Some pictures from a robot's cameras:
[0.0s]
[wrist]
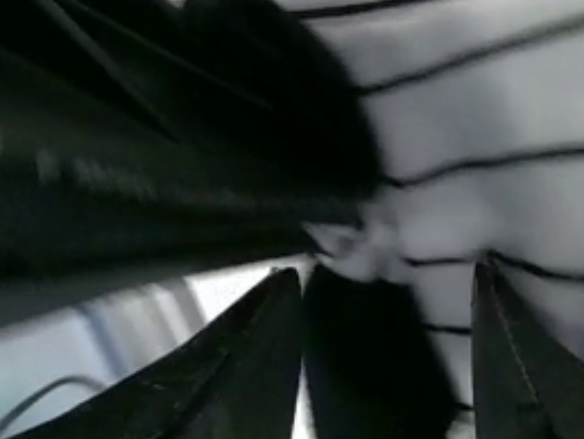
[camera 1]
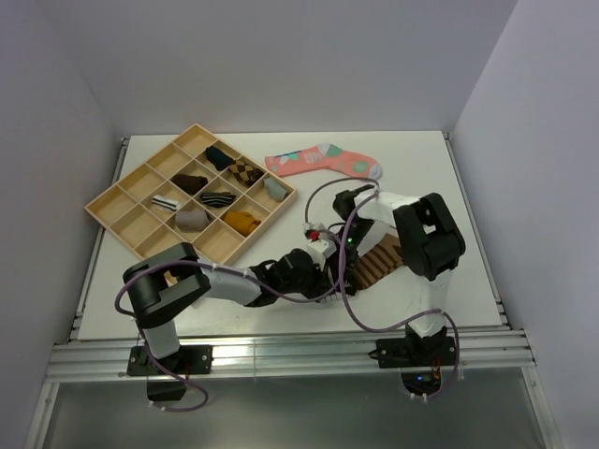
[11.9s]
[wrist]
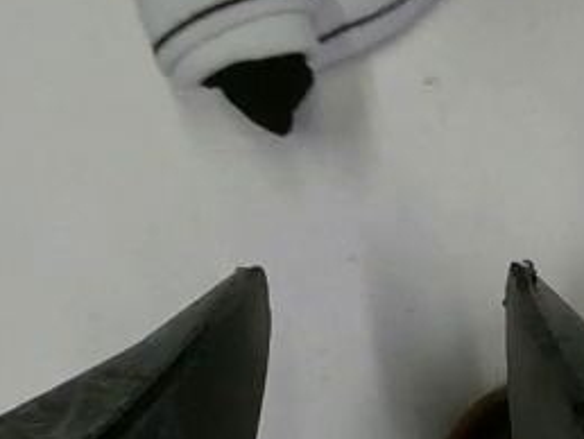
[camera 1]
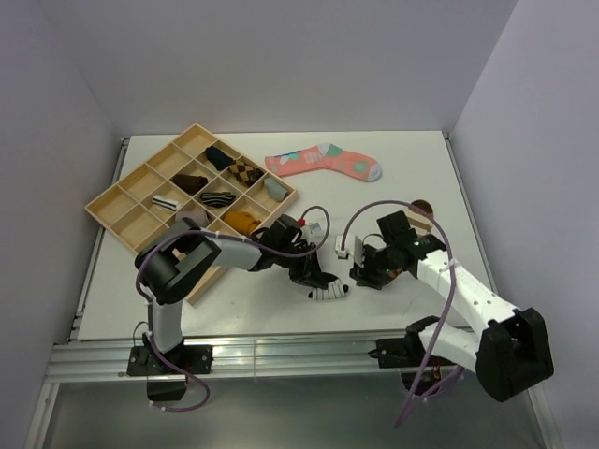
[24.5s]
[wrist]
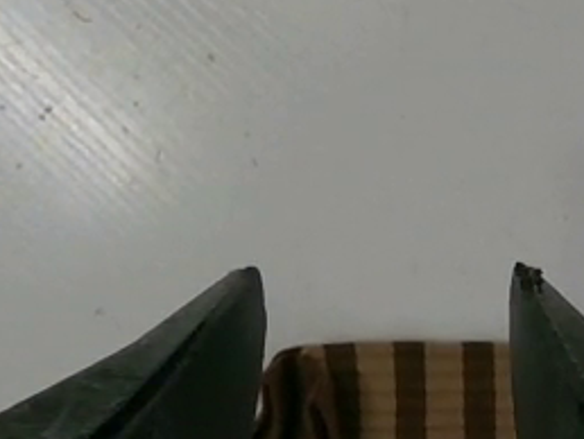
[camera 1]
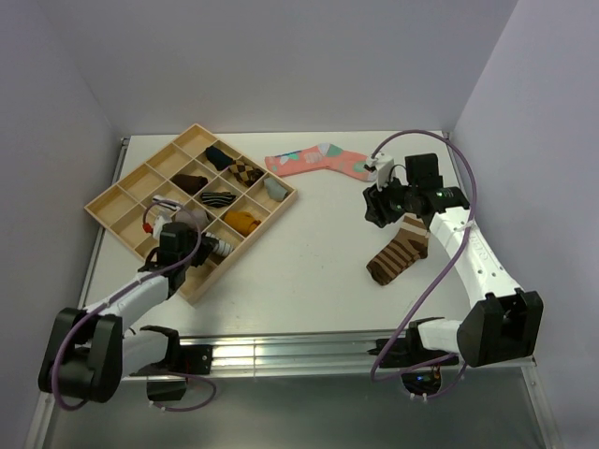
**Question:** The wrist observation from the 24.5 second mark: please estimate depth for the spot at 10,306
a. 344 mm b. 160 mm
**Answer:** a.

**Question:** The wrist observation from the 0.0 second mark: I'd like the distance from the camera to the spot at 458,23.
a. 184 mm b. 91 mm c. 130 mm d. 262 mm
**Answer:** c.

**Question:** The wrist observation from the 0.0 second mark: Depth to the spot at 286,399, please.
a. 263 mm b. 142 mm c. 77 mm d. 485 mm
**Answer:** b.

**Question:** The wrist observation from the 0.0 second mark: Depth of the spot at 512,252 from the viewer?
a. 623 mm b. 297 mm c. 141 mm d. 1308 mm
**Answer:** c.

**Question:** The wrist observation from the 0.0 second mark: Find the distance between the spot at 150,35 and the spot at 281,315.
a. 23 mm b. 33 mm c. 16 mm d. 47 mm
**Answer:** d.

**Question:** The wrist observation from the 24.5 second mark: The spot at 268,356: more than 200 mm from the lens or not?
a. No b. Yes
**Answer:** b.

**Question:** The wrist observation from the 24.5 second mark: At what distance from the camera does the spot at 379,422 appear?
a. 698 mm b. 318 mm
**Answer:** b.

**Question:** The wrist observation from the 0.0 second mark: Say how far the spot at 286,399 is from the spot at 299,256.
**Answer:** 25 mm

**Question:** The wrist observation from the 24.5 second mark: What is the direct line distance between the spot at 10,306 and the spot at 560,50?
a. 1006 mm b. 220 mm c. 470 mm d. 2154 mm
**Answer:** b.

